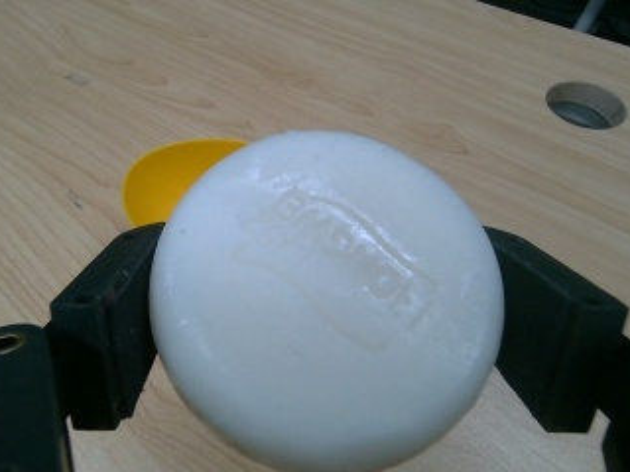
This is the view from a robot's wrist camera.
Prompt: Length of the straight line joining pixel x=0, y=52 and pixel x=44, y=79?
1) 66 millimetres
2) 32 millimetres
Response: 1

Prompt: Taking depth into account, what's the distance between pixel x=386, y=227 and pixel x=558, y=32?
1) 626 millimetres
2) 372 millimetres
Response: 2

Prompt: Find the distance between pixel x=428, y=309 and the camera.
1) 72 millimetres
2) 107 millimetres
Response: 1

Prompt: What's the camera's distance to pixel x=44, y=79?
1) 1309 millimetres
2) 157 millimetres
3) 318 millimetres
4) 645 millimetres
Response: 3

